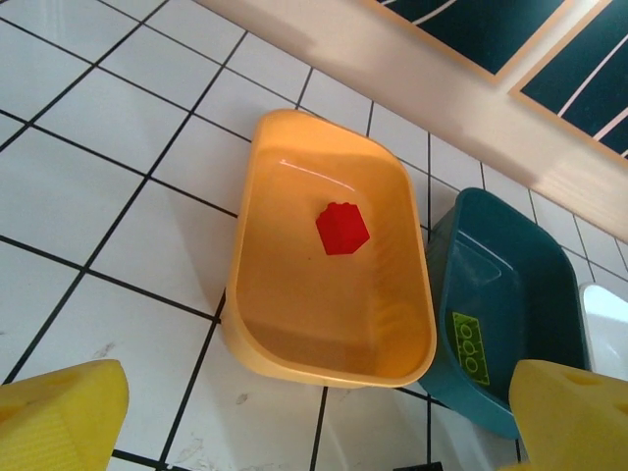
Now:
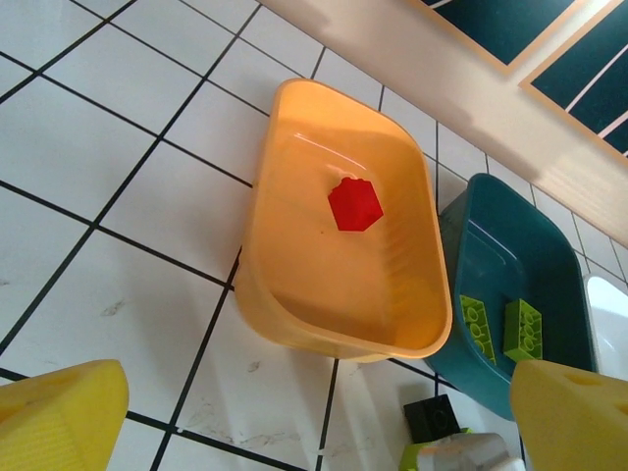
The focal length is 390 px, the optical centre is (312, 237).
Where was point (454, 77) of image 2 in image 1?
[443, 88]
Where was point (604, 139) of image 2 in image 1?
[600, 142]
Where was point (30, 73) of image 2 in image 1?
[22, 124]
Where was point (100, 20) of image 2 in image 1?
[88, 65]
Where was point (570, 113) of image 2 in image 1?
[563, 117]
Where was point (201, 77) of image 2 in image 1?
[188, 111]
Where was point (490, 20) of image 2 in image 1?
[473, 32]
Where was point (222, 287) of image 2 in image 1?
[210, 321]
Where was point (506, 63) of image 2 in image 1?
[494, 72]
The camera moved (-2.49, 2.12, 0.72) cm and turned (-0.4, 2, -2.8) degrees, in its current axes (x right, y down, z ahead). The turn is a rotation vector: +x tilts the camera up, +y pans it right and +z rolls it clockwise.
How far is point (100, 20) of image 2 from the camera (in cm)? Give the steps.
Match in image 1: (88, 65)
Lens distortion: small
Without the rotation = (88, 65) rotated by (0.4, -2, 2.8) degrees = (78, 47)
Parallax in y = 47 - 20 = 27 px
Pixels from centre = 47 - 237 = -190 px
Depth = (focal length × move down - pixels from centre × move ahead) / parallax = (390 × 2.12 - (-190) × 0.72) / 27 = (826.8 - (-136.8)) / 27 = 963.6 / 27 = 35.7 cm
